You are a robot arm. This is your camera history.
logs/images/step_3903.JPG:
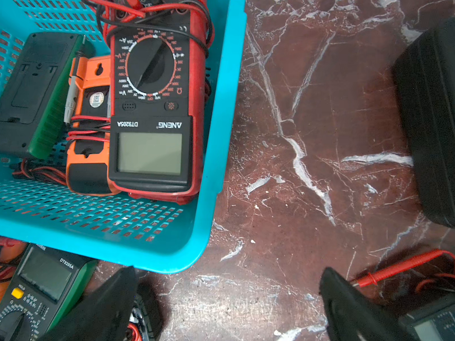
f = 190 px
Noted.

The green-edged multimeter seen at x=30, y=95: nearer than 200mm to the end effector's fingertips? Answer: no
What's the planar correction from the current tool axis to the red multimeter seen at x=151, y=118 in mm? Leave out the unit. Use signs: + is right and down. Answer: (-66, -49)
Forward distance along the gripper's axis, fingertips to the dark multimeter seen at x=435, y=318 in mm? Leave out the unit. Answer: 38
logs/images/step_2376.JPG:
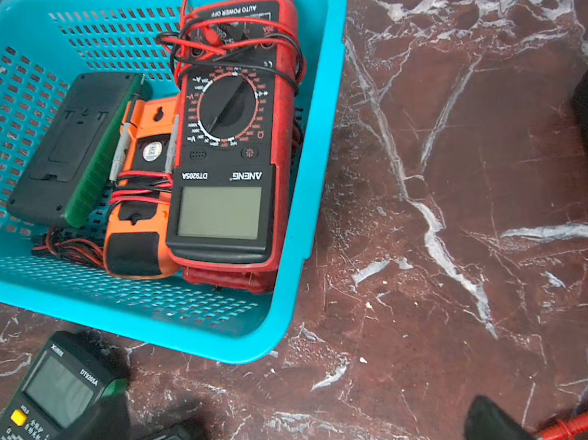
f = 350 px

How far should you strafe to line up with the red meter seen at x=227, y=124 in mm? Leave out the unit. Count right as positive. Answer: -47
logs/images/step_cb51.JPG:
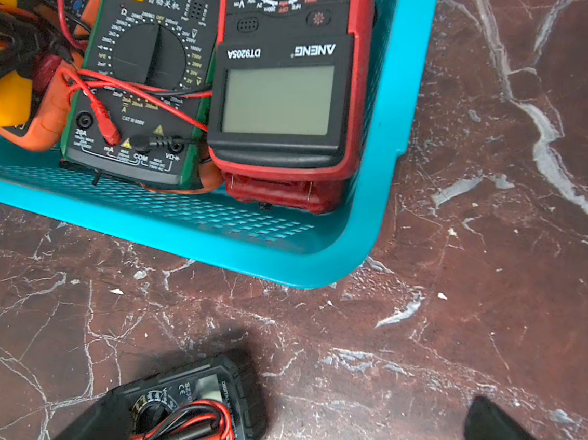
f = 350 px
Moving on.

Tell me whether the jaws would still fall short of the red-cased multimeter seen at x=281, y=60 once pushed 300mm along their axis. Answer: no
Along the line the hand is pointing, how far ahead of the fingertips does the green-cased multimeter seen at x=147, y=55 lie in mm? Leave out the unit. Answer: 171
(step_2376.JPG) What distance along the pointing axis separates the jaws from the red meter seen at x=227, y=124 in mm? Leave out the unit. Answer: 188
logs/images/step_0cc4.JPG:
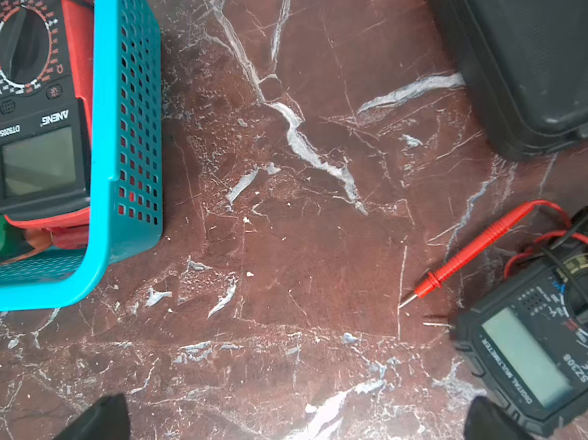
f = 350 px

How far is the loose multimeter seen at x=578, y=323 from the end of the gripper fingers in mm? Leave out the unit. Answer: 173
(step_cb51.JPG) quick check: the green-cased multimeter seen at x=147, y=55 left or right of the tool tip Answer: left
